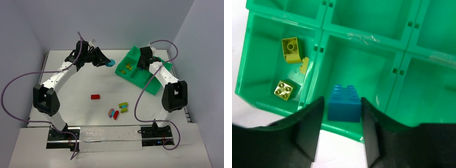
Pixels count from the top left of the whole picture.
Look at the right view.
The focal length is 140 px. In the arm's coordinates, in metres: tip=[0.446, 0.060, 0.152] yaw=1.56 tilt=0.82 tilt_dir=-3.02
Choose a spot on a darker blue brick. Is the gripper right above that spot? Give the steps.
Darker blue brick: at (344, 105)
Spot straight below the gripper: (341, 100)
Gap right in the picture ≈ 0.006 m
Gap up in the picture ≈ -0.001 m
Picture right, in the arm's axes = (cos(yaw), sin(yaw)) = (cos(1.56), sin(1.56)) = (0.011, 1.000)
Picture up, in the arm's axes = (-sin(yaw), cos(yaw)) = (-1.000, 0.011)
Move = gap right × picture right + gap up × picture up = 0.006 × (0.011, 1.000) + (-0.001) × (-1.000, 0.011) = (0.001, 0.006) m
Goal = tip + move = (0.446, 0.060) + (0.001, 0.006) = (0.447, 0.066) m
Length of the move = √(0.001² + 0.006²) = 0.006 m
Lined up (within 0.02 m)? 0.006 < 0.02, so yes
